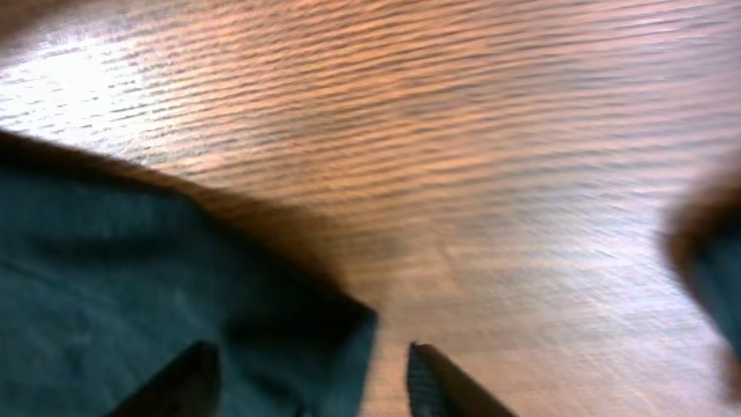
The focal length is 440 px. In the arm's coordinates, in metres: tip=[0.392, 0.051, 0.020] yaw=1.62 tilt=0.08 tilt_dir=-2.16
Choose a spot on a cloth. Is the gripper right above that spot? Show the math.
Cloth: at (45, 313)
Spot straight below the gripper: (320, 281)
Offset right in the image ~ -0.083 m
Offset up in the image ~ -0.014 m
Image right, in the arm's axes = (cos(yaw), sin(yaw)) = (cos(1.62), sin(1.62)) = (-0.049, 0.999)
Image up, in the arm's axes = (-sin(yaw), cos(yaw)) = (-0.999, -0.049)
Move = offset right * image right + offset up * image up = -0.083 * (-0.049, 0.999) + (-0.014) * (-0.999, -0.049) = (0.018, -0.082) m
New position = tip + move = (0.392, 0.051) + (0.018, -0.082) = (0.410, -0.031) m
Length of the move = sqrt(0.018**2 + (-0.082)**2) = 0.084 m
Lined up (within 0.02 m)? 0.084 >= 0.02, so no
